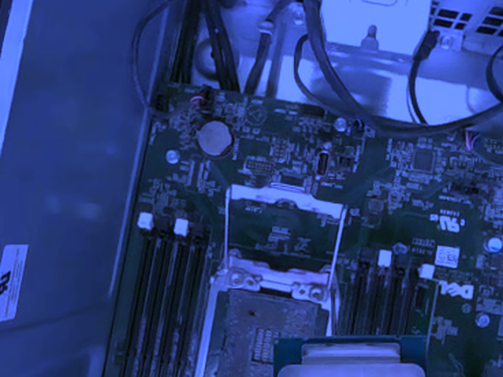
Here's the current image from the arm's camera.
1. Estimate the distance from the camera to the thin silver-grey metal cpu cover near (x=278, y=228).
12.5 in.
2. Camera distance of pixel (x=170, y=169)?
13.0 in.
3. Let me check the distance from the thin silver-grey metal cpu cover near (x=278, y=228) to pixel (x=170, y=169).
2.9 in.
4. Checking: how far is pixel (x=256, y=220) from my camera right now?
12.6 in.
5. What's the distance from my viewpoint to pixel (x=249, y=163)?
12.8 in.
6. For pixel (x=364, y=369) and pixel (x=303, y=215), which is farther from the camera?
Pixel (x=303, y=215).
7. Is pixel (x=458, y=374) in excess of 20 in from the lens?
No.
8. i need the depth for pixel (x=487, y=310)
11.7 in.
